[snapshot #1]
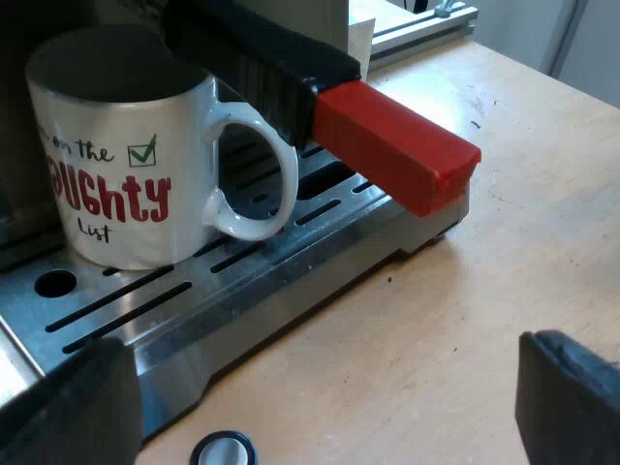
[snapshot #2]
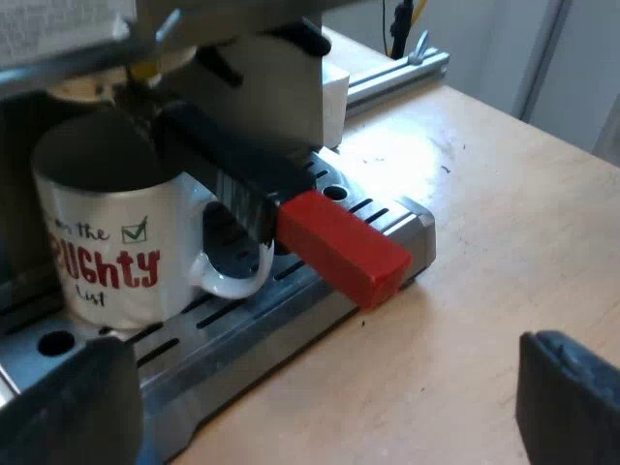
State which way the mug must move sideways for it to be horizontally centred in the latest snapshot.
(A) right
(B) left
(A)
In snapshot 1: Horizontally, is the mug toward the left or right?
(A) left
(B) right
(A)
